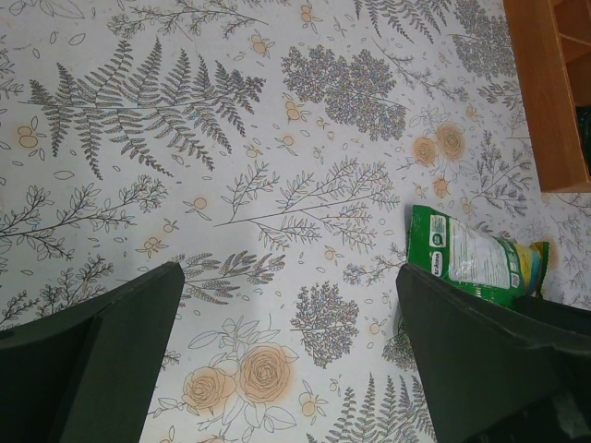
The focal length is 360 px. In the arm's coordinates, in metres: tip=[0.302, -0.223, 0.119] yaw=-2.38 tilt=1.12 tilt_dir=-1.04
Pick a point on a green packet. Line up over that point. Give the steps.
Green packet: at (497, 269)
Where the gripper would land: (220, 280)
Offset right in the picture ≈ 0.232 m
Offset up in the picture ≈ 0.012 m
Picture right, in the arm's axes = (cos(yaw), sin(yaw)) = (cos(-2.38), sin(-2.38)) = (-0.724, -0.690)
Picture up, in the arm's axes = (-sin(yaw), cos(yaw)) = (0.690, -0.724)
Move = offset right * picture right + offset up * picture up = 0.232 * (-0.724, -0.690) + 0.012 * (0.690, -0.724) = (-0.160, -0.169) m
New position = tip + move = (0.302, -0.223) + (-0.160, -0.169) = (0.142, -0.392) m
Distance to move = sqrt((-0.160)^2 + (-0.169)^2) = 0.233 m
Already lined up (within 0.02 m)? 0.233 >= 0.02, so no
